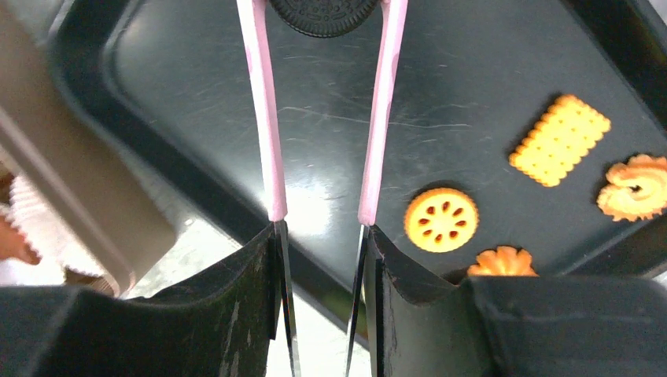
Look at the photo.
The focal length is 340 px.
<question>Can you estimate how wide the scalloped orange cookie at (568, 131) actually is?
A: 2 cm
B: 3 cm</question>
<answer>B: 3 cm</answer>
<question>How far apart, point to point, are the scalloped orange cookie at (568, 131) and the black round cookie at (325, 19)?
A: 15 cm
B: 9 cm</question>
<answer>A: 15 cm</answer>
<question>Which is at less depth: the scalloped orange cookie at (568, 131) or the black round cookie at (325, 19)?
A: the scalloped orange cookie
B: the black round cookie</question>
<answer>B: the black round cookie</answer>
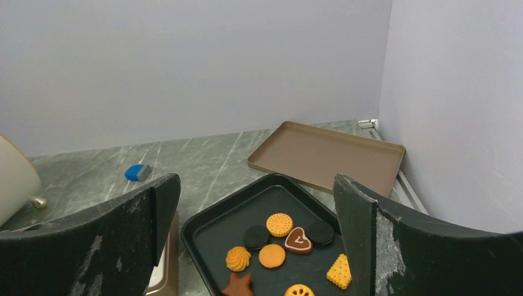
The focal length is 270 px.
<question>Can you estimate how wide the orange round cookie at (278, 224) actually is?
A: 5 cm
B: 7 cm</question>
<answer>A: 5 cm</answer>
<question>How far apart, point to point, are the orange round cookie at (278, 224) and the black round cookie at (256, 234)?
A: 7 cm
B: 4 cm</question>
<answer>B: 4 cm</answer>
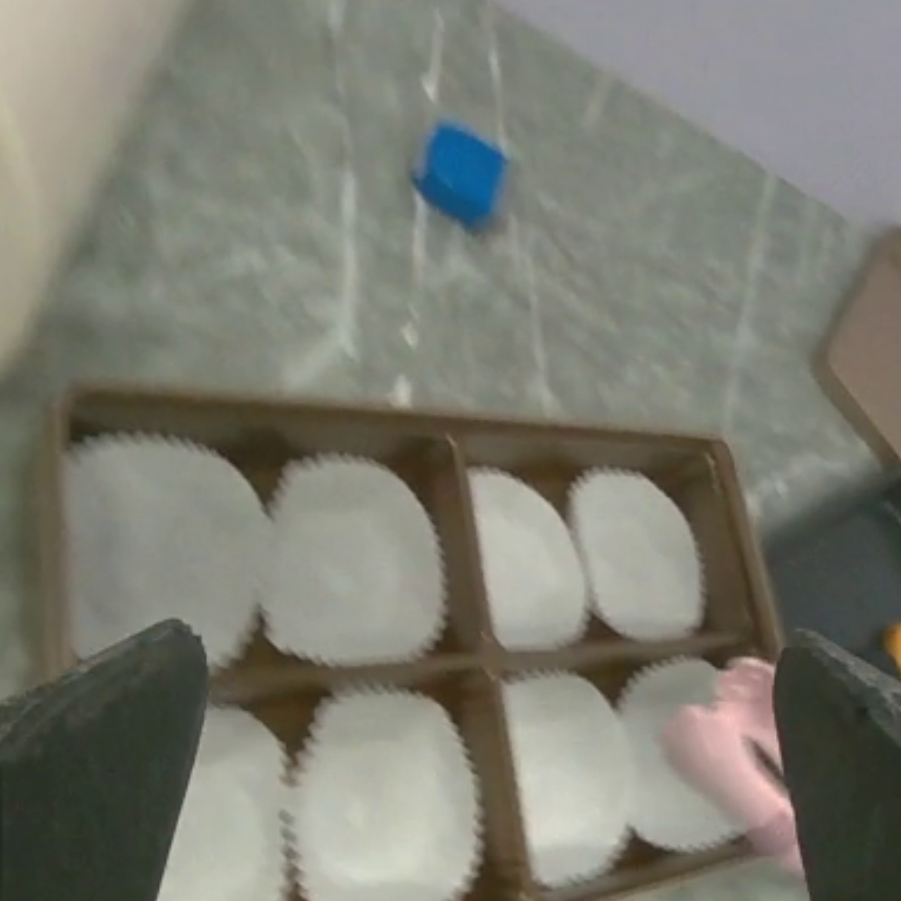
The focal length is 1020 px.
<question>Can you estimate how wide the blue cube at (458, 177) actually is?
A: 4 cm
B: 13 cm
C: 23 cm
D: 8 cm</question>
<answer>A: 4 cm</answer>
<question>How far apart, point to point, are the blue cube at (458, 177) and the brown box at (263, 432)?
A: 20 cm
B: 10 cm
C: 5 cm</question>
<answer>A: 20 cm</answer>
